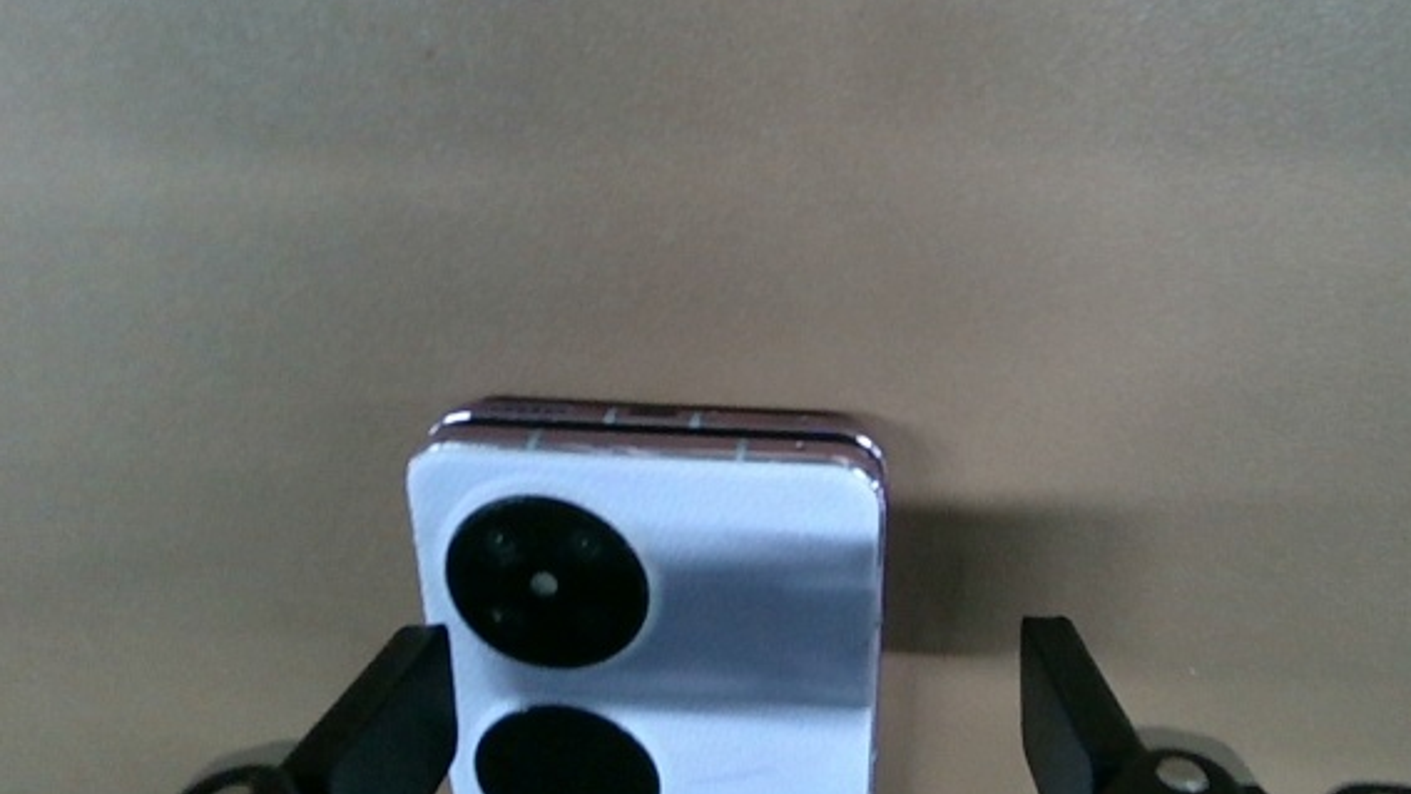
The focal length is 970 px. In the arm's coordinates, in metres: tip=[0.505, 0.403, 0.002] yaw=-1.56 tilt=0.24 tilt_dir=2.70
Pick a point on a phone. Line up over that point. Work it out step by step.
Phone: pixel (655, 655)
Going straight down, the gripper lands at: (738, 638)
Offset right in the image ≈ -0.010 m
Offset up in the image ≈ 0.008 m
Image right, in the arm's axes = (cos(yaw), sin(yaw)) = (cos(-1.56), sin(-1.56)) = (0.011, -1.000)
Image up, in the arm's axes = (-sin(yaw), cos(yaw)) = (1.000, 0.011)
Move = offset right * image right + offset up * image up = -0.010 * (0.011, -1.000) + 0.008 * (1.000, 0.011) = (0.008, 0.010) m
Goal = tip + move = (0.505, 0.403) + (0.008, 0.010) = (0.513, 0.413) m
Distance to move = sqrt(0.008^2 + 0.010^2) = 0.013 m
Lined up already (within 0.02 m)? 0.013 < 0.02, so yes
